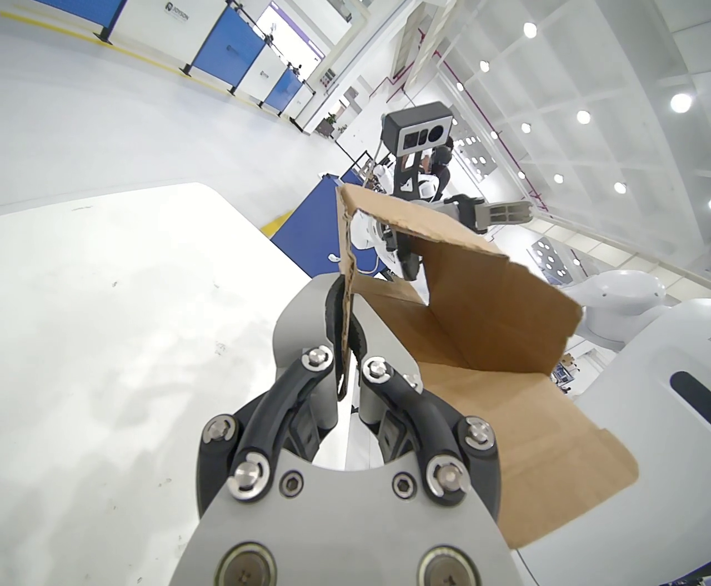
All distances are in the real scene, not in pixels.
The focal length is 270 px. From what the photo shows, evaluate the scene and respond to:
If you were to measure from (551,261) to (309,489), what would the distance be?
816.8 cm

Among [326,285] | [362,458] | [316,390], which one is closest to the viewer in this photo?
[316,390]

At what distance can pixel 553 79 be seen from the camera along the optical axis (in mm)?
4477

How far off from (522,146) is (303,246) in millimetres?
7484

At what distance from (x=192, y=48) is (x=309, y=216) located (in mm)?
3369

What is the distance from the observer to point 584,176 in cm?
529.1

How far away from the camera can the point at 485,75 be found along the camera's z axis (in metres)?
5.71

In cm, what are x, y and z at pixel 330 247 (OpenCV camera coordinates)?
(-9.4, -31.4, 160.3)

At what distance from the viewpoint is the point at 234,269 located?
558 millimetres

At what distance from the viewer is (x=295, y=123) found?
19.762 ft

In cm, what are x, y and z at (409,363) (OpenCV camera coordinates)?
(2.2, 2.2, 9.2)

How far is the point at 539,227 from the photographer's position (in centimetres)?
654.9

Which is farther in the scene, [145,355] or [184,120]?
[184,120]

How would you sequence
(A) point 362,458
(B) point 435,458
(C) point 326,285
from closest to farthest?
(B) point 435,458, (C) point 326,285, (A) point 362,458

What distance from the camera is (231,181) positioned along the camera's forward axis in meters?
2.42

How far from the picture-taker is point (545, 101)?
496.1 cm

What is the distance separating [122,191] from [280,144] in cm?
366.5

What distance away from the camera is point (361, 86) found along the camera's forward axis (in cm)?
632.2

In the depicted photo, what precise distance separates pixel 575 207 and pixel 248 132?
7206 millimetres

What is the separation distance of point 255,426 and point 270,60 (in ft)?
19.38

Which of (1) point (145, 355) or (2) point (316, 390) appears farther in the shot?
(1) point (145, 355)

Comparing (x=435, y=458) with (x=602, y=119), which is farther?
(x=602, y=119)

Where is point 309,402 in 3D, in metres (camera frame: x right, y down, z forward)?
(-0.011, 0.032, 0.082)
